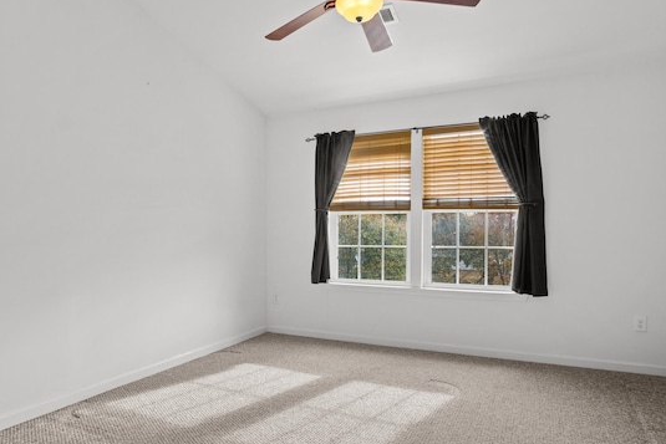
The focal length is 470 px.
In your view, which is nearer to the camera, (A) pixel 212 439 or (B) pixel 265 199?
(A) pixel 212 439

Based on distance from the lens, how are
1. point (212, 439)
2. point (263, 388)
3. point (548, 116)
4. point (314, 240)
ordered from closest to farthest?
point (212, 439) → point (263, 388) → point (548, 116) → point (314, 240)

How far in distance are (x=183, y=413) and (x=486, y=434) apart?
5.93ft

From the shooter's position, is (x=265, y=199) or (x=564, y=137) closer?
(x=564, y=137)

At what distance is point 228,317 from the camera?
4.53 meters

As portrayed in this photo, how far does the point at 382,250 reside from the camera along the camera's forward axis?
15.6ft

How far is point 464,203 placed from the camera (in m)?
4.31

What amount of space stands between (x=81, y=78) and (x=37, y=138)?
1.82 feet

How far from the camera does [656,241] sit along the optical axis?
3671 millimetres

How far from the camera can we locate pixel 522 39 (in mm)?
3519

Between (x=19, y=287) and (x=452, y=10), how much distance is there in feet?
10.9

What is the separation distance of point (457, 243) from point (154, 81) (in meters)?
3.01

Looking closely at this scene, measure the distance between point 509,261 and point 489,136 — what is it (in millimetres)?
1139

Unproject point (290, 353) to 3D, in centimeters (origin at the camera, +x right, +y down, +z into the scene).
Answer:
(-39, 121, 427)

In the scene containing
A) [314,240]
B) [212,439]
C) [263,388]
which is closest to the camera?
[212,439]

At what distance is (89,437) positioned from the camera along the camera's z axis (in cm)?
254

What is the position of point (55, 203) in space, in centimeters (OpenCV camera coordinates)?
(-178, -12, 293)

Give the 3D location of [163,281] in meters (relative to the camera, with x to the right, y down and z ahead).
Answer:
(-1.39, 0.49, 3.77)

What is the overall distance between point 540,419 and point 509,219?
6.19ft

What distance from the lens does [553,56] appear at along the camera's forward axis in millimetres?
3685

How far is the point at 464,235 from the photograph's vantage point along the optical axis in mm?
4405

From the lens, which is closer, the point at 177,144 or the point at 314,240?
the point at 177,144

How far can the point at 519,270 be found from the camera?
3982mm
